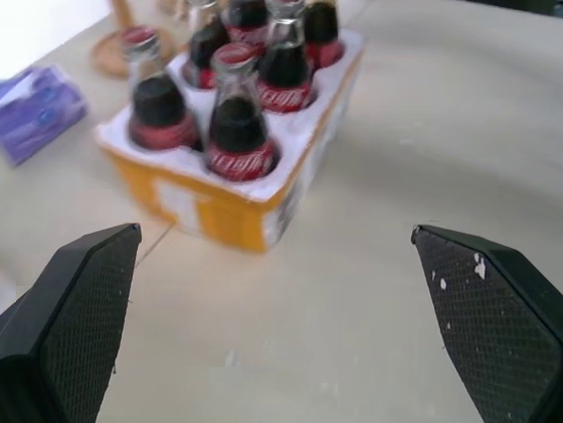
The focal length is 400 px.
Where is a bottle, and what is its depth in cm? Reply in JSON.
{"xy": [239, 149], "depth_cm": 28.7}
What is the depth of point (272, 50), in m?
0.322
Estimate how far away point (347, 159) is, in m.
0.427
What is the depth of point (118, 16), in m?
0.527
